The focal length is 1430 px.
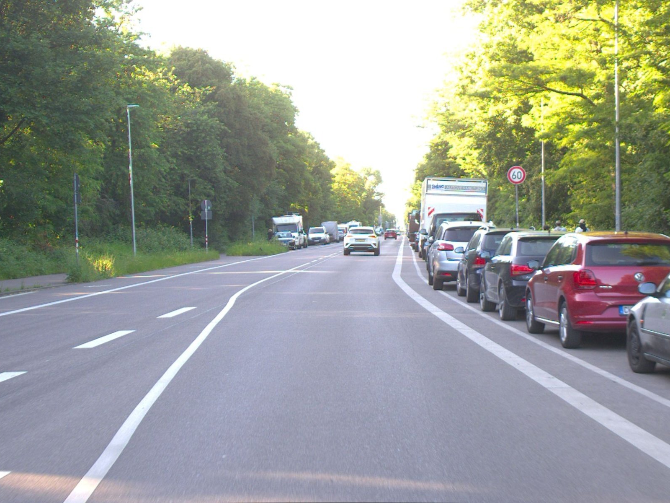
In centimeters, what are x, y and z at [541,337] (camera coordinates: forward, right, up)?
(1926, 277, -115)

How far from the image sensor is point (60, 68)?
186 feet

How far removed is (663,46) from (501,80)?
1129 inches

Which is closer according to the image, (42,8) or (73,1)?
(42,8)

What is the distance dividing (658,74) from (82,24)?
26667 millimetres

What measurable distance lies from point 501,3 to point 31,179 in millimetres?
28780

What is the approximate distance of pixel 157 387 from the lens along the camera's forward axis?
44.3ft

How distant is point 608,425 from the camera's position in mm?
10993

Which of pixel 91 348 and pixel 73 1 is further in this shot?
pixel 73 1

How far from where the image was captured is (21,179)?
187 ft

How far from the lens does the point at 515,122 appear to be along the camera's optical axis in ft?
243

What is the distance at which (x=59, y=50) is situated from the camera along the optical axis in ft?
186

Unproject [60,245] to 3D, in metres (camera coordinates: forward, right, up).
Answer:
(65.05, -12.46, 0.29)

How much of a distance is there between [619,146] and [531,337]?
38.3 m

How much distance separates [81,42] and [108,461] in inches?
2044

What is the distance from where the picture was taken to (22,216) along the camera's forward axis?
194ft

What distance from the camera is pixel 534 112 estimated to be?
240ft

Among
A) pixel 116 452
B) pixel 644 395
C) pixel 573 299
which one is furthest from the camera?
pixel 573 299

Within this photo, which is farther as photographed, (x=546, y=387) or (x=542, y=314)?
(x=542, y=314)

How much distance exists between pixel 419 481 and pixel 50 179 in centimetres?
5115

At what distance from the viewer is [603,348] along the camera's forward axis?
17.7 metres

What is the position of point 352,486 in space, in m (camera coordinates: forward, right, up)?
(8.45, 0.10, -1.37)

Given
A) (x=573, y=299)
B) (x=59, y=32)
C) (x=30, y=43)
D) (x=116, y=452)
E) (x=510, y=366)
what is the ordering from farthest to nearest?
1. (x=59, y=32)
2. (x=30, y=43)
3. (x=573, y=299)
4. (x=510, y=366)
5. (x=116, y=452)
